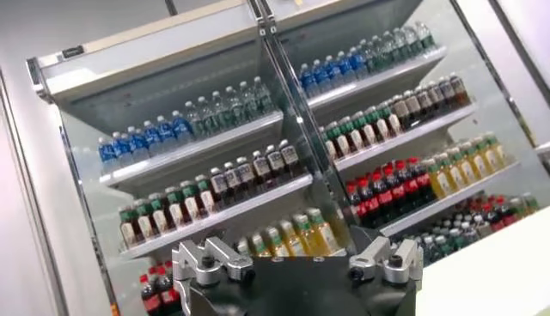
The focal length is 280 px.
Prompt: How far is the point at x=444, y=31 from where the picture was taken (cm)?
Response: Depth: 150.2 cm.

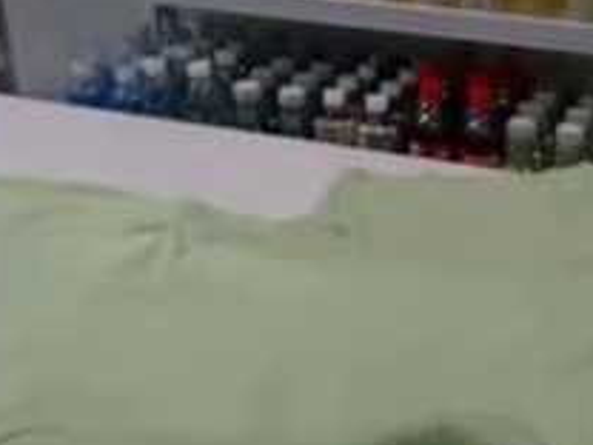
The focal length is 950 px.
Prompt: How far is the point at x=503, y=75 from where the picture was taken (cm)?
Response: Depth: 142.5 cm.

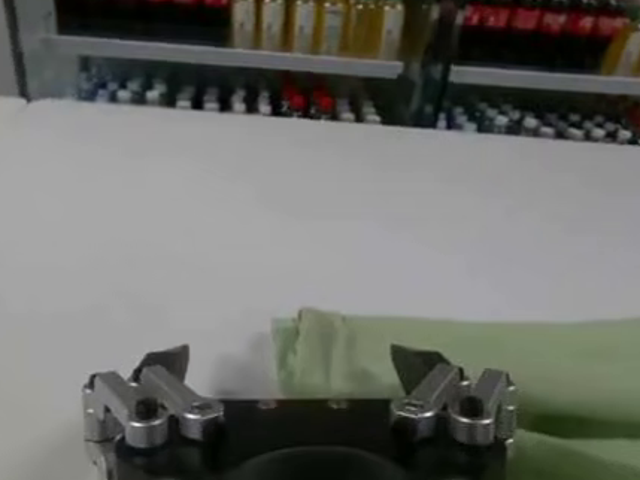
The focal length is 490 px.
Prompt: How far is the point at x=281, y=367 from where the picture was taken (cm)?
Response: Depth: 27.6 cm.

